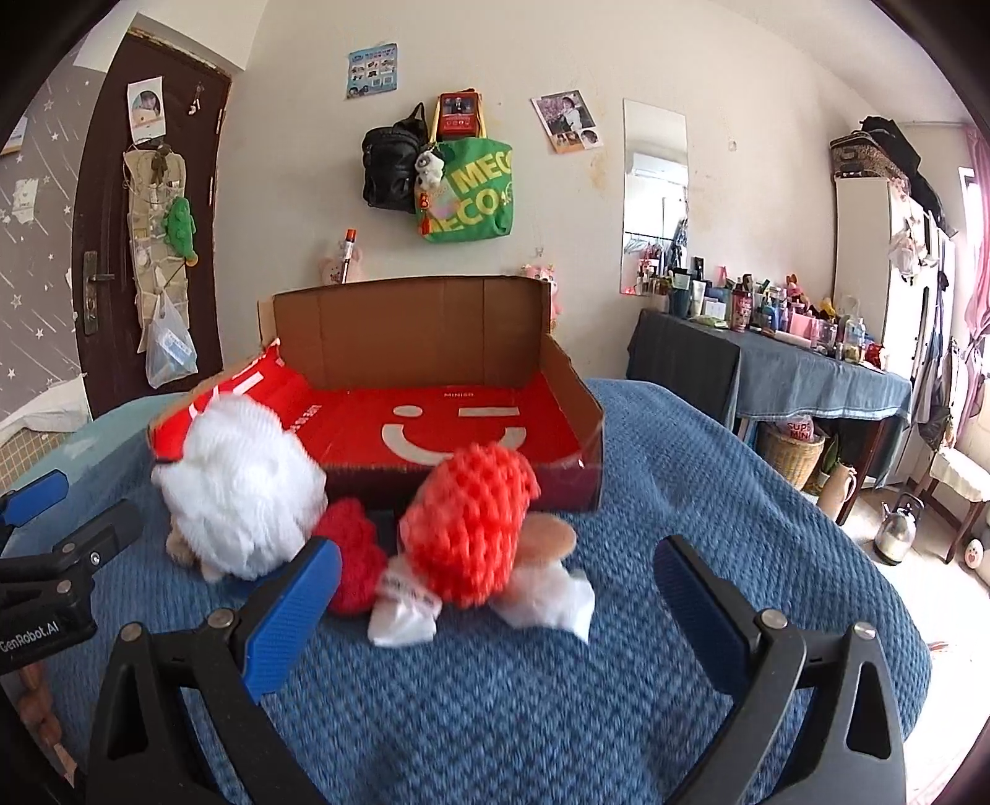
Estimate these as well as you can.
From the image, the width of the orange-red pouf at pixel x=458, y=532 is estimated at 5.1 centimetres.
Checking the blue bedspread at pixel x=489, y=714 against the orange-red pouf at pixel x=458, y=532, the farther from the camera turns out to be the orange-red pouf.
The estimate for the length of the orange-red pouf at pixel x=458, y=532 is 7.8 centimetres.
